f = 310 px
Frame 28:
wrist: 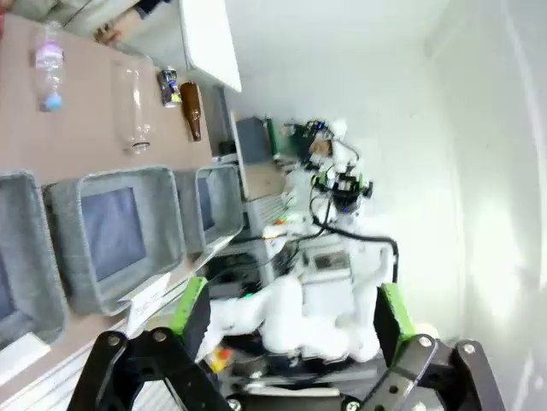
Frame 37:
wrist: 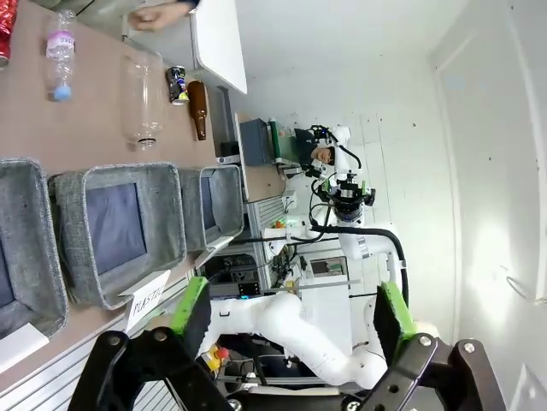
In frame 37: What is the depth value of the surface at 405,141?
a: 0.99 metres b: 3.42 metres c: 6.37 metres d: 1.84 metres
b
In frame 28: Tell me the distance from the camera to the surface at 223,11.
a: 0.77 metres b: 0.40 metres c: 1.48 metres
c
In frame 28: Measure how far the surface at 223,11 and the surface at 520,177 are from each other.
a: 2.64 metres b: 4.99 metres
a
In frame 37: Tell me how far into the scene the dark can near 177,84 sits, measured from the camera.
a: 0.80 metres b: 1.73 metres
a
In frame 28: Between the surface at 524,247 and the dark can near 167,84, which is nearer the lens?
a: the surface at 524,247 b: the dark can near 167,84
b
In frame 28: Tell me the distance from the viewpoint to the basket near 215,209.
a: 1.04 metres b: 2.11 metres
a
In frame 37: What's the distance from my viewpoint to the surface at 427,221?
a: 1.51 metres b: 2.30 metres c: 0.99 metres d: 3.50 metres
d
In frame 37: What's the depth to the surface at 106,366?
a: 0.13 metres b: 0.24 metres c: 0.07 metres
c
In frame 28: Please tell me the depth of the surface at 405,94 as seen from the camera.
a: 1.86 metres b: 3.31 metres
b
